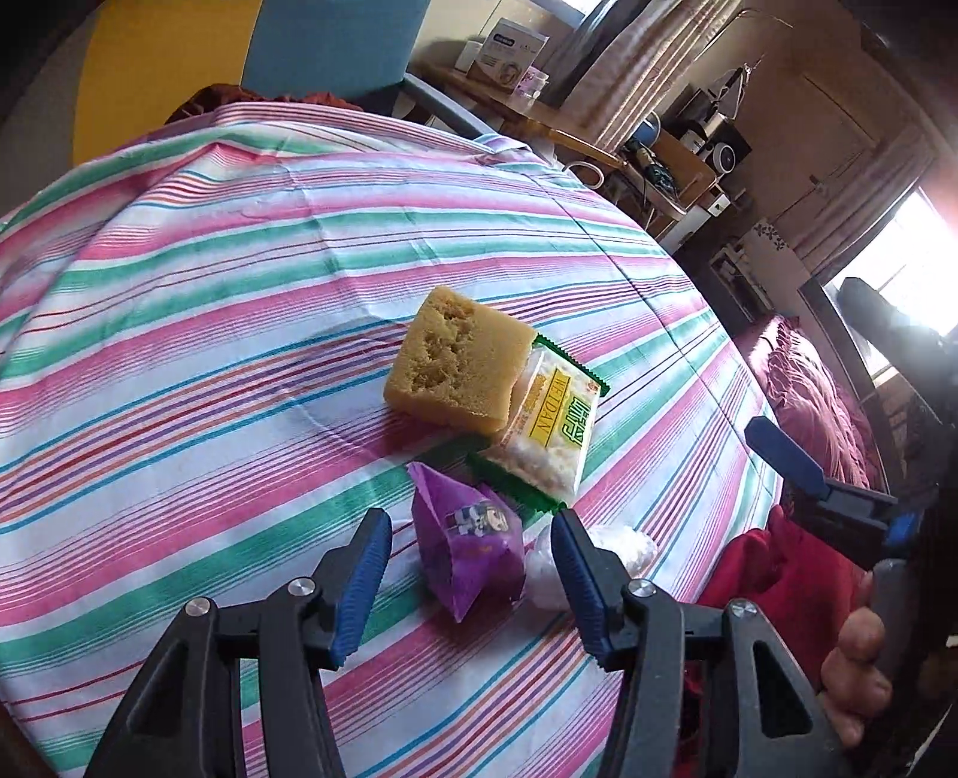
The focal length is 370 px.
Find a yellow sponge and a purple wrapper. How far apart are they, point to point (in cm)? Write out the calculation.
Yellow sponge: at (464, 352), depth ≈ 17.3 cm
Purple wrapper: at (467, 558), depth ≈ 11.8 cm
Offset in the image plane ≈ 7.8 cm
Depth offset = 17.3 − 11.8 = 5.5 cm
Straight-line distance = √(offset in the image plane² + depth offset²) = √(7.8² + 5.5²) = 9.5 cm
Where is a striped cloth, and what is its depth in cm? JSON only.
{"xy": [211, 295], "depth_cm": 15.7}
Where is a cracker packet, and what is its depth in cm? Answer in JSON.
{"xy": [540, 449], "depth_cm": 17.9}
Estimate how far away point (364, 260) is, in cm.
21.9
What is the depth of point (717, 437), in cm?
31.6
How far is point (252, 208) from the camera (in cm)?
19.6
